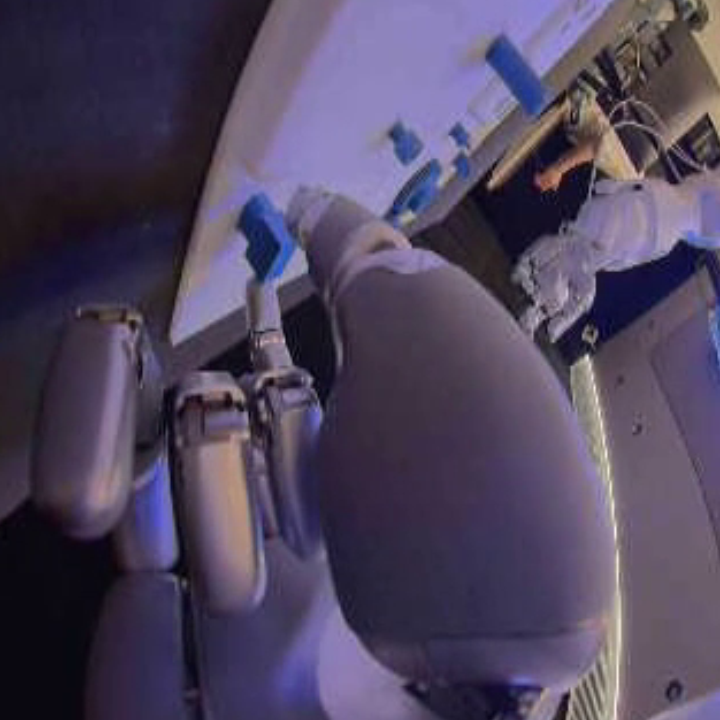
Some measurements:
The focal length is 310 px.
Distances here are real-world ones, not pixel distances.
est. distance the point at x=72, y=249 to the point at x=178, y=102: 5.1 centimeters
est. distance the point at x=267, y=157 to the point at x=378, y=10: 5.0 centimeters
est. distance the point at x=461, y=249 to the point at x=217, y=21: 184.2 centimeters
depth at the point at x=72, y=249: 7.0 centimeters
camera-to-point at x=178, y=102 distance: 6.7 centimeters
the point at x=267, y=157 depth from viewpoint: 8.9 centimeters
depth at the point at x=148, y=201: 8.5 centimeters
